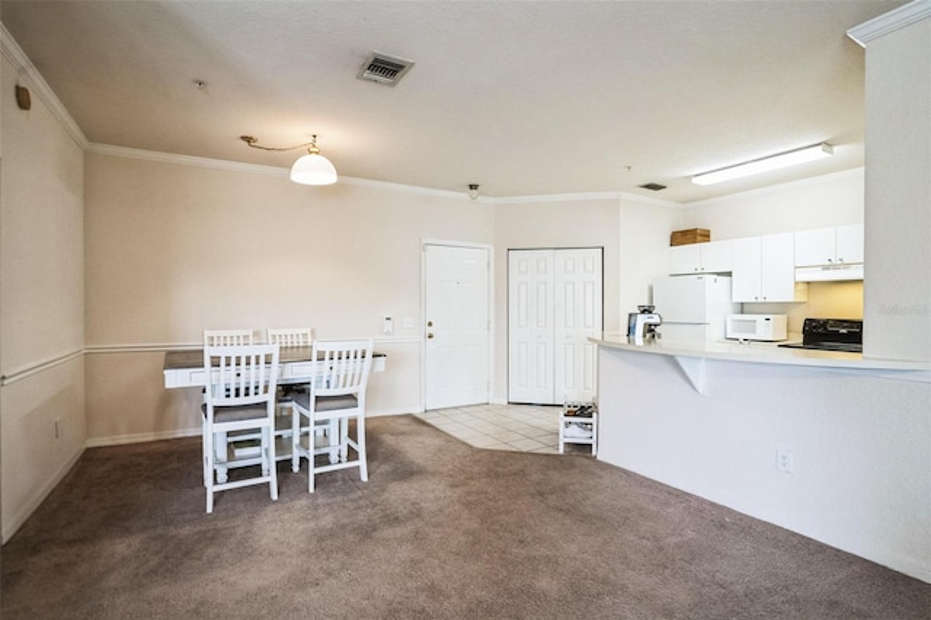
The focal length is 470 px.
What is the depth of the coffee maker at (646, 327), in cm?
381.1
